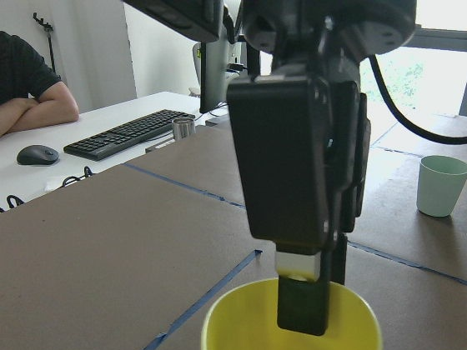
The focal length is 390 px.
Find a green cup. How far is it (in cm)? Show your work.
Pixel: (444, 174)
Edges: (439, 216), (446, 157)
Apparent size = √((446 − 439)² + (216 − 157)²) = 59 px
Real size ≈ 9.8 cm
Distance from the camera = focal length × real size ÷ apparent size = 390 × 9.8 ÷ 59 = 64.8 cm
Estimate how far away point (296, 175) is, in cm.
15.4
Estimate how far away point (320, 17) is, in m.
0.158
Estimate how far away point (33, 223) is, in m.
0.603
